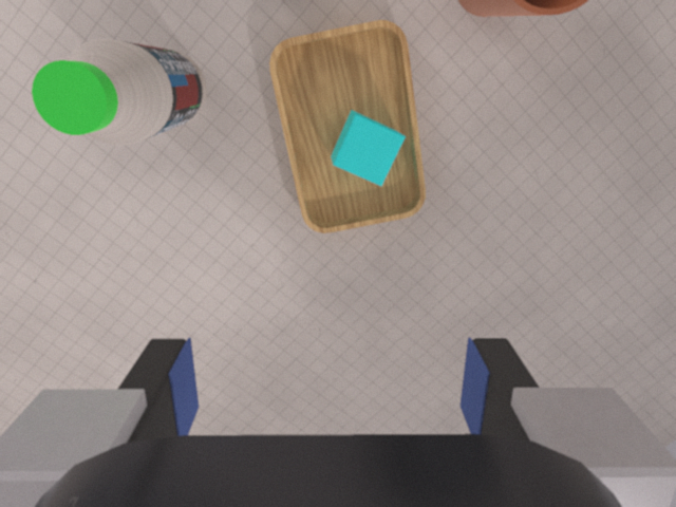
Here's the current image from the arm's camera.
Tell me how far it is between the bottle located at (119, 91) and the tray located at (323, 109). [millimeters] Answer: 166 mm
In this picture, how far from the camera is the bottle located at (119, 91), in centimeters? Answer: 21.9 cm
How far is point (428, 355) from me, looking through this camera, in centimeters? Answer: 43.8 cm
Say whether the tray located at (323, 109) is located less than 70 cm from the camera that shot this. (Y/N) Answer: Y
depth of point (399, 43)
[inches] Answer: 13.1 in
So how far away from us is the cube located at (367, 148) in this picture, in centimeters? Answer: 32.9 cm
